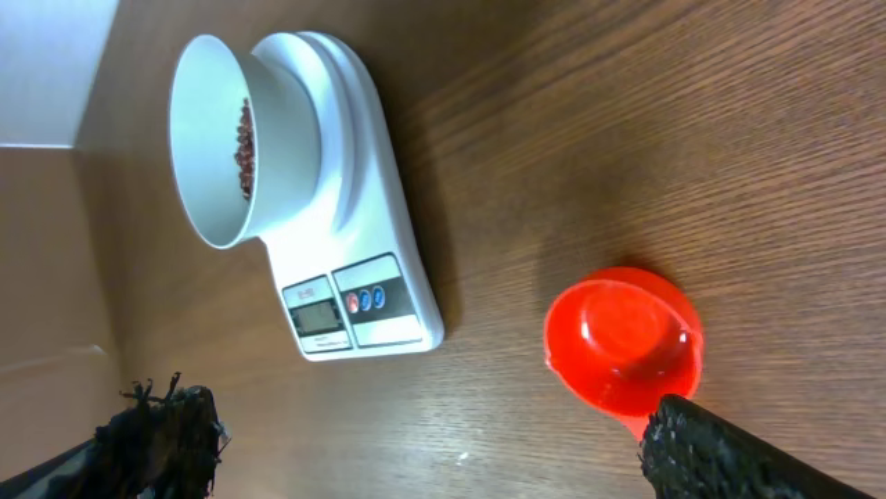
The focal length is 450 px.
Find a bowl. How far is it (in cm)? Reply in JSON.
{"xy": [223, 76], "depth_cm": 28.4}
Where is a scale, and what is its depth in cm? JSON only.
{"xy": [355, 293], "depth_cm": 29.5}
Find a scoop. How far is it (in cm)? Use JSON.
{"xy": [623, 325], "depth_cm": 18.5}
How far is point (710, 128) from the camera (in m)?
0.167
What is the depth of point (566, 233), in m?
0.211
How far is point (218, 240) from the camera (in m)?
0.279
